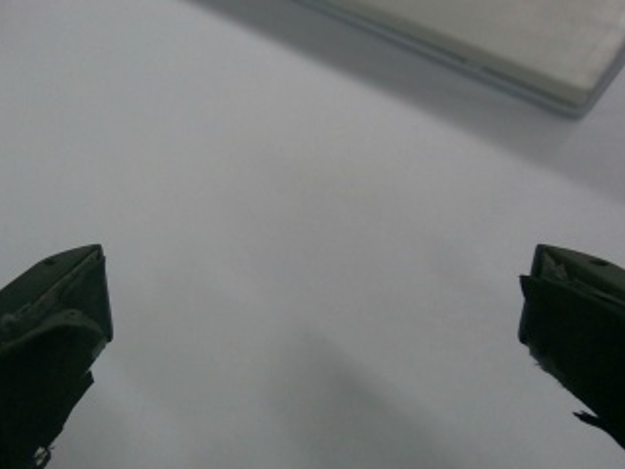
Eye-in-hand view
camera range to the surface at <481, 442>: 0.138 m
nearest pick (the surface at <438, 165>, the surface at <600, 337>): the surface at <600, 337>
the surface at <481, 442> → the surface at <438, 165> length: 0.120 m
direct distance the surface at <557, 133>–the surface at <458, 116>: 0.048 m
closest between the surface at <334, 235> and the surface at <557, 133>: the surface at <334, 235>
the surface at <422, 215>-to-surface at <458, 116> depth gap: 0.038 m
